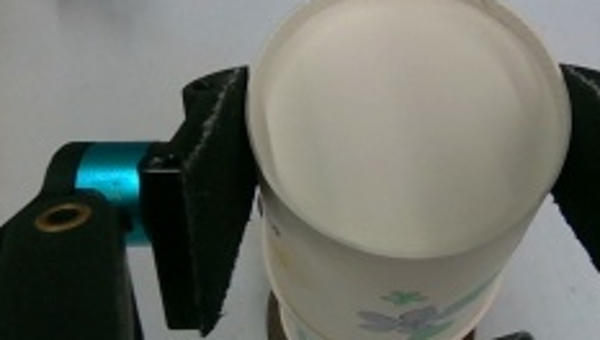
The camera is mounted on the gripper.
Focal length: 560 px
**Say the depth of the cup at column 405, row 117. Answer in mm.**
Roughly 97 mm

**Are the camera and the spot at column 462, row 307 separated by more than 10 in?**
No

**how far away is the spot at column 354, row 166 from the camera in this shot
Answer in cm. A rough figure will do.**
Roughly 9 cm

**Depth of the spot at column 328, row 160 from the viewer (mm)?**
Roughly 94 mm

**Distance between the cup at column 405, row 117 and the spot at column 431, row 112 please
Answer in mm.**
Roughly 5 mm

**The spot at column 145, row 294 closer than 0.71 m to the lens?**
Yes

